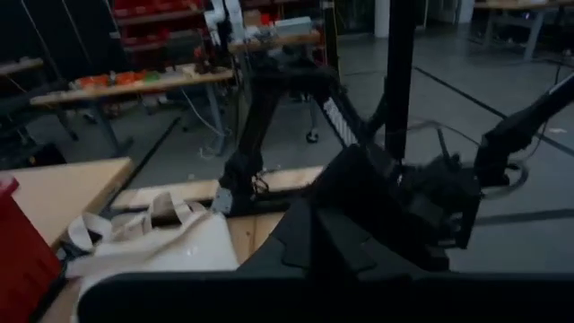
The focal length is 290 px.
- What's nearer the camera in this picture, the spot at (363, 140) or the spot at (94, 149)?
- The spot at (363, 140), by the look of it.
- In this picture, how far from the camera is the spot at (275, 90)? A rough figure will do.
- About 49 cm.
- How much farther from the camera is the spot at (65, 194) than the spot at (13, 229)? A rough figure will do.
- 38 cm farther.
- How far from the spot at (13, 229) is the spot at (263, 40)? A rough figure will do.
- Roughly 217 cm.
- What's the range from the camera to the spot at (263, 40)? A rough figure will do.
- 233 cm or so.
